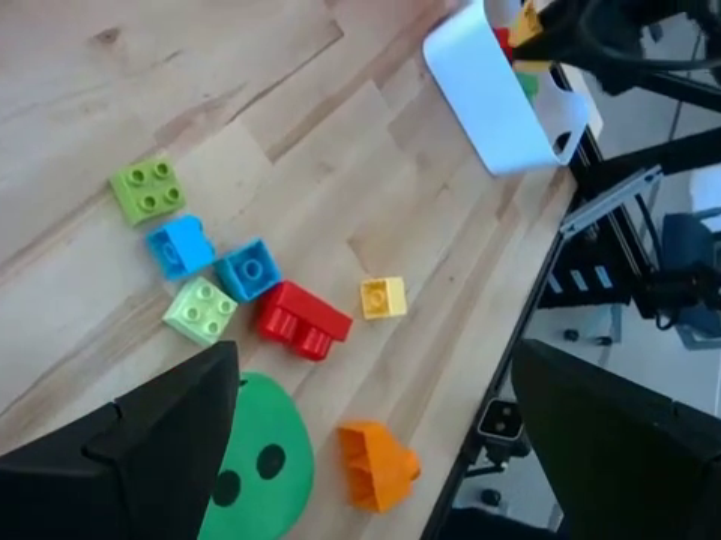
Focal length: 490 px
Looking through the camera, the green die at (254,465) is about 9.4 inches away.
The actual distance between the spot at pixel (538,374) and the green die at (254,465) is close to 7.3 inches.
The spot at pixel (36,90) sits 10.4 inches from the camera.
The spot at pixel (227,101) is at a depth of 13.7 inches.
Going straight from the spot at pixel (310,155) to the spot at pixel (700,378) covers 164.2 inches.
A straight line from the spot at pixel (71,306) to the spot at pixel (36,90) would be 4.9 inches long.
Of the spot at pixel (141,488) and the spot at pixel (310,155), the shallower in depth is the spot at pixel (141,488).
